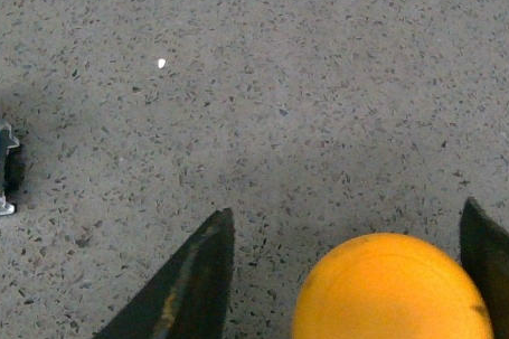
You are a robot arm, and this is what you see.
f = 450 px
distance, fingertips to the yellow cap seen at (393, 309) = 29 millimeters
